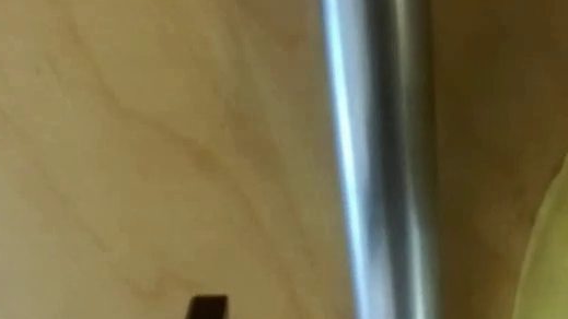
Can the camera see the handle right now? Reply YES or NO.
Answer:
YES
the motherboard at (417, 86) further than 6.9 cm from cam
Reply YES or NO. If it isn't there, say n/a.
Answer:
n/a
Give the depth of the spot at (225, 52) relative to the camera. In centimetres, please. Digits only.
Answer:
17.2
